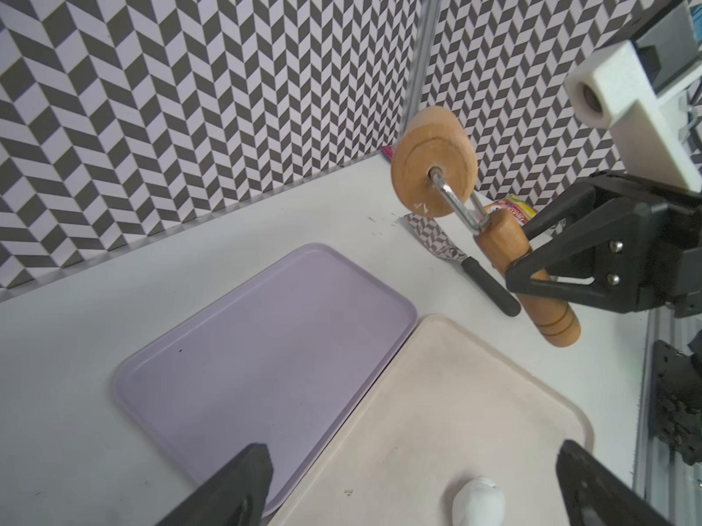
distance from camera to the surface at (190, 188) (cm)? Number only.
51.4
How far away from the viewer does the surface at (681, 197) sit (cm)? Number only.
14.3
Need depth of the surface at (535, 274) from the camera. Measure in cm. Number only.
19.3
the camera and the surface at (623, 97) more than 7.4 cm apart? Return a boolean.
True
Estimate depth: the surface at (124, 246). Measure in cm. Number only.
48.3
Is the surface at (544, 297) more remote from the camera than the surface at (377, 392)? Return a boolean.
False
